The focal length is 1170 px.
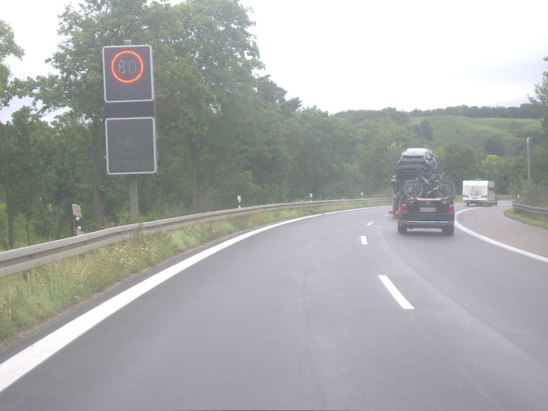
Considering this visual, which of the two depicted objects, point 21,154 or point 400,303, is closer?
point 400,303

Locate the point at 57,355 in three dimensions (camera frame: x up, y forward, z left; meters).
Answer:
(-1.36, 10.68, 1.98)

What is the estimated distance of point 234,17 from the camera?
67.1 metres

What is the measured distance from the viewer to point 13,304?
38.0 ft

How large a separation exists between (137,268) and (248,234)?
699 inches

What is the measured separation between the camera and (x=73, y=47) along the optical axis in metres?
37.5

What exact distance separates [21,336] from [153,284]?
686 cm

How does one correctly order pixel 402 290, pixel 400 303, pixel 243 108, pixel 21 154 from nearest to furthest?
1. pixel 400 303
2. pixel 402 290
3. pixel 243 108
4. pixel 21 154

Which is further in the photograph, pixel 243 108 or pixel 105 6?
pixel 243 108

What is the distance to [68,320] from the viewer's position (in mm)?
13514

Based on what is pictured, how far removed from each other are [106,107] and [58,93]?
6.04 feet

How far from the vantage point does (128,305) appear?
1522 cm

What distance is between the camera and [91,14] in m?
38.8

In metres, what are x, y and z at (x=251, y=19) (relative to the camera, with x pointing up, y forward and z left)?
(10.58, 67.26, 1.28)

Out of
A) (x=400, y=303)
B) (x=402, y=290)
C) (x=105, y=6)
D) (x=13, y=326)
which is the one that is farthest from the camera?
(x=105, y=6)

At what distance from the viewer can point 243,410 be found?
26.7ft

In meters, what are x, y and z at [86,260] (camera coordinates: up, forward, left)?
(-0.87, 18.69, 2.99)

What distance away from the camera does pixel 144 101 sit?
3339 cm

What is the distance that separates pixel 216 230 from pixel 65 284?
16.3 meters

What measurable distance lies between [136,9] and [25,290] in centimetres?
2406

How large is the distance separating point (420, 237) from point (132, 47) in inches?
473

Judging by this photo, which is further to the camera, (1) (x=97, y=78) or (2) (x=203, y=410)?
(1) (x=97, y=78)

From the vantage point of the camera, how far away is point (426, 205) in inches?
1539
